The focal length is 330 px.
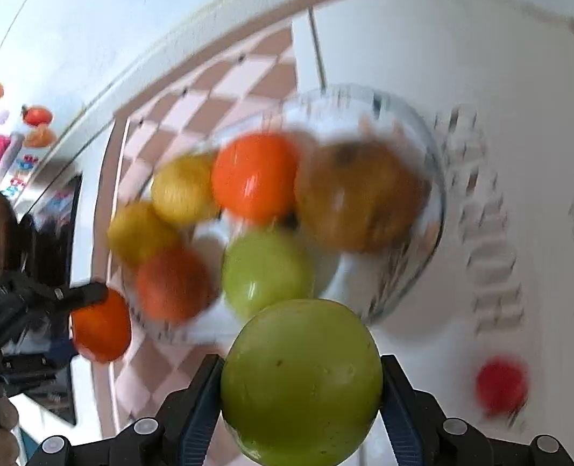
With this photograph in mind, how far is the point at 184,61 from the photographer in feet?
1.211

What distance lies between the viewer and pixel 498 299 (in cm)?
15.3

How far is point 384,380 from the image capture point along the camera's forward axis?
0.312ft

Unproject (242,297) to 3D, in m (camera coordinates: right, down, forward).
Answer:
(-0.023, 0.033, 0.169)

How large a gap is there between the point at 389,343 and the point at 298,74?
226mm

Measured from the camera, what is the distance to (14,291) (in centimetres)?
14.2

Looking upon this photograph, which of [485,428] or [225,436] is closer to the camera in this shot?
[485,428]

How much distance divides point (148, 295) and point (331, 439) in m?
0.162

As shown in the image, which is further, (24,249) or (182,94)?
(24,249)

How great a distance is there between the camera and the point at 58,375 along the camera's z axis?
38.3 cm

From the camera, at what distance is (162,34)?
336 mm

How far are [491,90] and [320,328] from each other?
0.656 feet

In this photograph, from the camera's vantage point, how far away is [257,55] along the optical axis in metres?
0.303

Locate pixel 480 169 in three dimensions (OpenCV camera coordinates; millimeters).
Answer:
(115, -42, 174)

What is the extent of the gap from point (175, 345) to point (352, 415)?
221 millimetres

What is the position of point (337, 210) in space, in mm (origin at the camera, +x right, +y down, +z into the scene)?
(22, -10, 144)

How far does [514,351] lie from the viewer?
0.141 metres

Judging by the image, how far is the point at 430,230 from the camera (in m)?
0.182

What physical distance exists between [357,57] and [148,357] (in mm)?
324

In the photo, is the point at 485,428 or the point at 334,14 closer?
the point at 485,428

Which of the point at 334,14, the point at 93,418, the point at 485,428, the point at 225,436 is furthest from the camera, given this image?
the point at 93,418

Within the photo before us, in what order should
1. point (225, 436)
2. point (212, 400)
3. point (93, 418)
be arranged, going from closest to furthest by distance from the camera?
point (212, 400)
point (225, 436)
point (93, 418)

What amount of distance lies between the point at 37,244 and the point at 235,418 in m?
0.513
